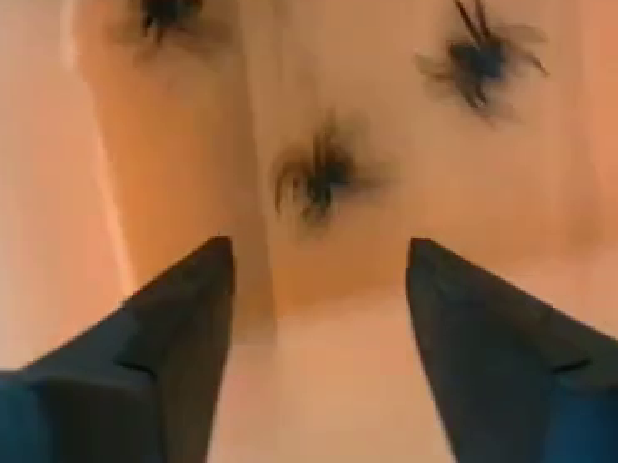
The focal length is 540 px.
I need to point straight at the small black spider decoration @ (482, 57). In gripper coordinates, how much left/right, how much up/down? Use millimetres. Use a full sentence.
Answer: To line the gripper up with the small black spider decoration @ (482, 57) in its own frame, it should move 48 mm to the right and 34 mm up.
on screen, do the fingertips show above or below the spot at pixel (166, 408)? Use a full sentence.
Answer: The fingertips appear above the spot at pixel (166, 408) in the photo.
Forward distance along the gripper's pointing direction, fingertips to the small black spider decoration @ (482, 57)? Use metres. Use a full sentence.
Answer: The remaining forward travel before the fingers are even with the small black spider decoration @ (482, 57) is 0.058 m.
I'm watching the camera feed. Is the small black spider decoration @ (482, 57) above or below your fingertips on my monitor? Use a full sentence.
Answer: The small black spider decoration @ (482, 57) appears above the fingertips in the image.
